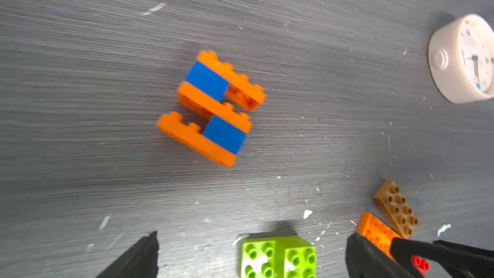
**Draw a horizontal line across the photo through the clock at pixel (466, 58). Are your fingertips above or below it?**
The fingertips appear below the clock at pixel (466, 58) in the photo.

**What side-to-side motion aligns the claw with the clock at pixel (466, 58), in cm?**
33.4 cm to the right, approximately.

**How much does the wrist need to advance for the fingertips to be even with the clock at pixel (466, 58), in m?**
0.263 m or so.

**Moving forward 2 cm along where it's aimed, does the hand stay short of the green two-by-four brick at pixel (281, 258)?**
yes

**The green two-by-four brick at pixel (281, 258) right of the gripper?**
yes

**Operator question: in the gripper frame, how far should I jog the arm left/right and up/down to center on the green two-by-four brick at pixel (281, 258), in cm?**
Go 3.0 cm to the right and 8.4 cm down.

